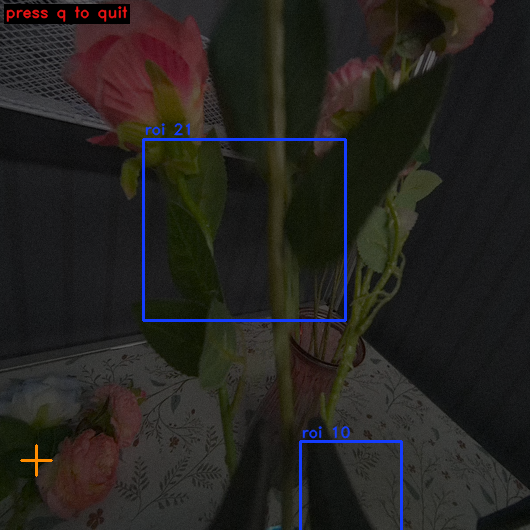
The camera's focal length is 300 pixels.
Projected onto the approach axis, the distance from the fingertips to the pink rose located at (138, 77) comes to 9.8 cm.
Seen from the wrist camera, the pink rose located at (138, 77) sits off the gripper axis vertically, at 9.9 cm up.
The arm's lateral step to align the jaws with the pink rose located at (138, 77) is 6.7 cm to the left.
